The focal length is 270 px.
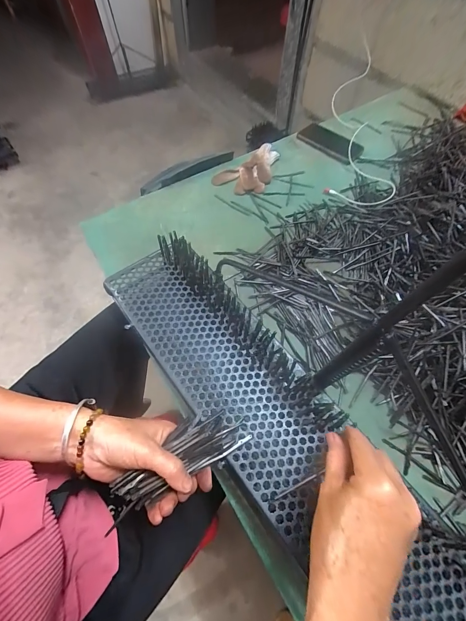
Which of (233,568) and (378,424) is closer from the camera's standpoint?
(378,424)

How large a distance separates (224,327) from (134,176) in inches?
55.66

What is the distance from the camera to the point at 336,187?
24.57 inches

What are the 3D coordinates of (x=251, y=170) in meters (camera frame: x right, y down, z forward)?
(0.044, -0.330, 0.639)

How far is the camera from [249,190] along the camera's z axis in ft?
2.025

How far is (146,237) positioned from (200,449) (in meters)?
0.407

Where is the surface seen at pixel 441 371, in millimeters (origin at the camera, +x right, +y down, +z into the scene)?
(293, 85, 381)

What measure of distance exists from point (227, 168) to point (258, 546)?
2.313 feet

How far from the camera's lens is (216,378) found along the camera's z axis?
1.123ft

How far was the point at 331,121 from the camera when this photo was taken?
0.749 m

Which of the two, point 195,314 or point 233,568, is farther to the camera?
point 233,568

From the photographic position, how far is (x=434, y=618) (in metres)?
0.245

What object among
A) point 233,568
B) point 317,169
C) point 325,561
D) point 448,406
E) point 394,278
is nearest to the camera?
point 325,561

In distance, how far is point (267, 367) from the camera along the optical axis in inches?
13.71

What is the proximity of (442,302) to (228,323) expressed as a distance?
331 mm

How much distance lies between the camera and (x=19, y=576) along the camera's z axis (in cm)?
19.8

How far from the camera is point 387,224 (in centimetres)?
54.9

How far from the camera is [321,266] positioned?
0.528 meters

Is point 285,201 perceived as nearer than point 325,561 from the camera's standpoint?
No

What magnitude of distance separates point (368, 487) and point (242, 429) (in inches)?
5.91

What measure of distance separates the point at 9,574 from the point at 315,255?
55.5 cm

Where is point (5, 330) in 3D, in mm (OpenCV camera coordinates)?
(-994, 90, 1187)

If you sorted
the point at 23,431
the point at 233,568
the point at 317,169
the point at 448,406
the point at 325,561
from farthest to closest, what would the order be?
1. the point at 233,568
2. the point at 317,169
3. the point at 448,406
4. the point at 23,431
5. the point at 325,561
